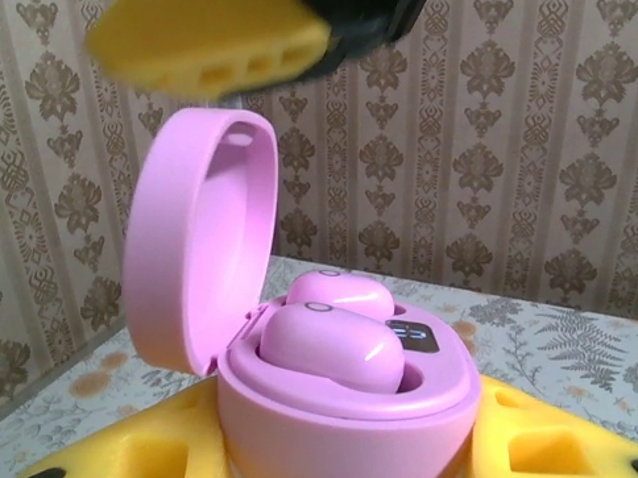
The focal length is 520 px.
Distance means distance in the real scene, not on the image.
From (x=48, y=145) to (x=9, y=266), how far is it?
5.29 inches

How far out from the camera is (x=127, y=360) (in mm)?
596

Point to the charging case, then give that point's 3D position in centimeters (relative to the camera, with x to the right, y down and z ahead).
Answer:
(346, 428), at (0.3, 2.2, 6.0)

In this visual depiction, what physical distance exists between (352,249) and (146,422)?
770 mm

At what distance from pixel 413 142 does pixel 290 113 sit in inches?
7.72

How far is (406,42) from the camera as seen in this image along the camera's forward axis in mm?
674

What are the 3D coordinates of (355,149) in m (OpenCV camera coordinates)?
(0.055, -0.135, 0.765)

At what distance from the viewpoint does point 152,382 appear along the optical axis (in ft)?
1.843

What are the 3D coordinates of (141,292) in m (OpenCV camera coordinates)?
(-0.021, 0.006, 0.061)

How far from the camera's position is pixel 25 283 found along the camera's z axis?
1.847ft

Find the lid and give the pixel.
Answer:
(194, 252)

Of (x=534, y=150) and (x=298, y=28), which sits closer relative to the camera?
(x=298, y=28)

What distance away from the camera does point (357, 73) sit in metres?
0.718

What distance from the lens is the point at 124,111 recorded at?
0.652m

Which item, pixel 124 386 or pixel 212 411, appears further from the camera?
pixel 124 386

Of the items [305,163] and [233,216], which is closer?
[233,216]

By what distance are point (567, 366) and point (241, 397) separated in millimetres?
582

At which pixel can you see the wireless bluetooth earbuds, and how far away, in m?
[331, 344], 0.065 m

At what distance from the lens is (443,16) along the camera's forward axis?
0.642m

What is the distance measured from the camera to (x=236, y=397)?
0.067 meters
